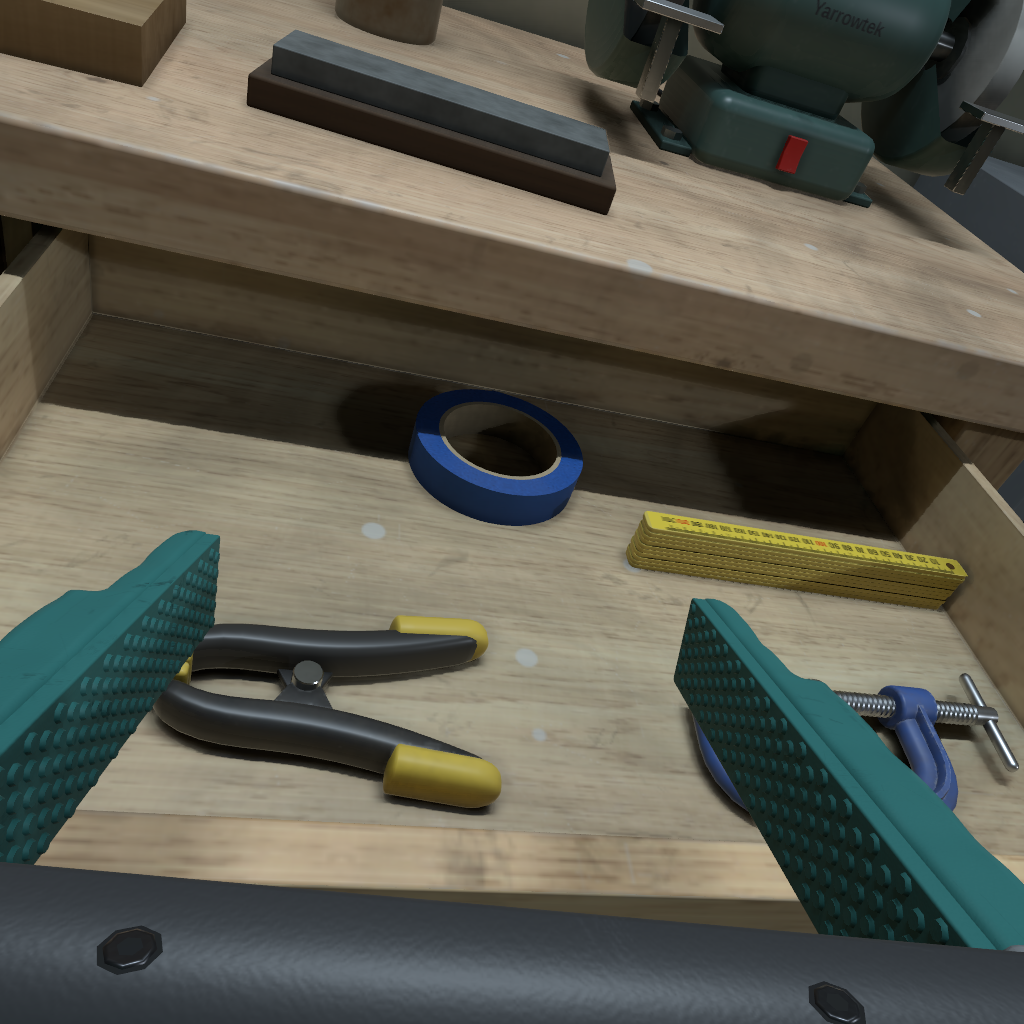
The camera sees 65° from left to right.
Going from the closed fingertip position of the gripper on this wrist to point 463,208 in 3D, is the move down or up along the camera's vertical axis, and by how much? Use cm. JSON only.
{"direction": "up", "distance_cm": 19.0}

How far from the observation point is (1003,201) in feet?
3.016

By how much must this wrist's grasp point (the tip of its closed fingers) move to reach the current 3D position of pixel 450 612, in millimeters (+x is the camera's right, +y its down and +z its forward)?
(-19, 29, 225)

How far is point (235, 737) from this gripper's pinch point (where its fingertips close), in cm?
17.1

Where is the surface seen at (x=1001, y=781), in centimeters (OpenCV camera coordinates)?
(27.4, 15.1, 45.1)

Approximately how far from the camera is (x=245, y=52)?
543mm

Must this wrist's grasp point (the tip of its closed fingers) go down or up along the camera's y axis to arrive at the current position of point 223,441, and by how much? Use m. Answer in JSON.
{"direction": "up", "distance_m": 0.067}

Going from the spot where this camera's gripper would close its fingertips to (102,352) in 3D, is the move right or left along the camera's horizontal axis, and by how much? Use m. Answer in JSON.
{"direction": "left", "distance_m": 0.248}

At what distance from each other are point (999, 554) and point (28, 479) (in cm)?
57.9

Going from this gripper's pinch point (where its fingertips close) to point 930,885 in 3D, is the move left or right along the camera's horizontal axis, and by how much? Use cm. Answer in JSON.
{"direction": "right", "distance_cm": 6.9}

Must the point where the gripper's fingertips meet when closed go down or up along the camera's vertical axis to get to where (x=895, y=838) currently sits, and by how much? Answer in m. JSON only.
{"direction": "down", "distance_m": 0.022}

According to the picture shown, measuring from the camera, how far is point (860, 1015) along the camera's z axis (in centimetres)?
6.8

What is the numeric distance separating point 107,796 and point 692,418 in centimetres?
49.2

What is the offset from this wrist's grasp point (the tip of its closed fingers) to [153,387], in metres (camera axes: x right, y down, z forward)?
(-0.210, -0.103, 0.298)

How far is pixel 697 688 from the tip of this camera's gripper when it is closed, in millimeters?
63

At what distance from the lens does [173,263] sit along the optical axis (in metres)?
0.528

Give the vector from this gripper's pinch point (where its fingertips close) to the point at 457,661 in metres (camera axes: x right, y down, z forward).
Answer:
(-0.013, 0.049, 0.193)

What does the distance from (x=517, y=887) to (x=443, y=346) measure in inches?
17.08

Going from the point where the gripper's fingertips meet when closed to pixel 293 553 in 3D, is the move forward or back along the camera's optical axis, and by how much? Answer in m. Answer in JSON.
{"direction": "forward", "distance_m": 0.225}

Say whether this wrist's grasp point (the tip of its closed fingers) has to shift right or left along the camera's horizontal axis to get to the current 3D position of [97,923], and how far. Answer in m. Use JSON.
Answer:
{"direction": "left", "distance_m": 0.019}
